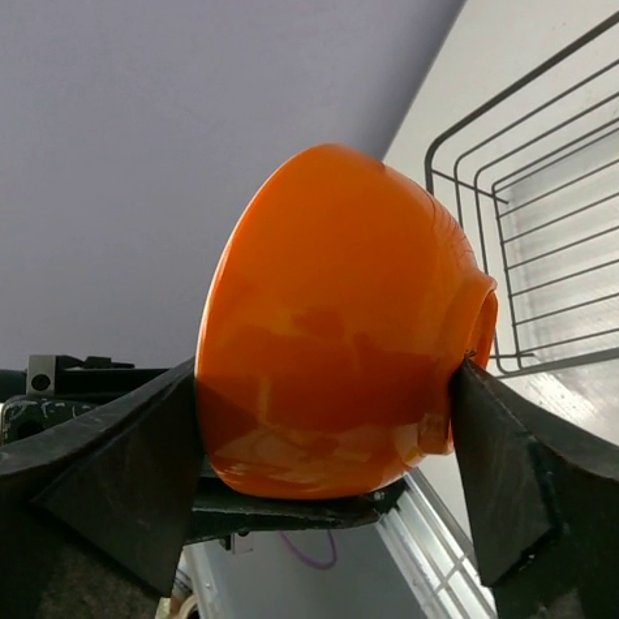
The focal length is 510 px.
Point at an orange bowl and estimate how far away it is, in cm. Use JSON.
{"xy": [352, 299], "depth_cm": 12.5}
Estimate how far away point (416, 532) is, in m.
0.591
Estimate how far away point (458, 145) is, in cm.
65.0
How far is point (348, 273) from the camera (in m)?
0.125
